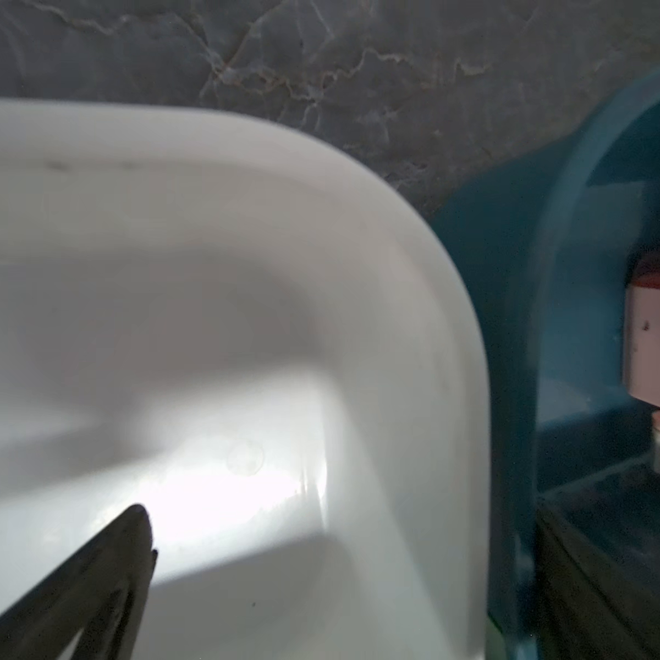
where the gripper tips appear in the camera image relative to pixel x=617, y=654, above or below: Above.
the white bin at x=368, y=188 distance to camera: 5.7 centimetres.
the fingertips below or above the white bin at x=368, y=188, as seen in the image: Below.
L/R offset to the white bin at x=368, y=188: 0.6 centimetres to the right.
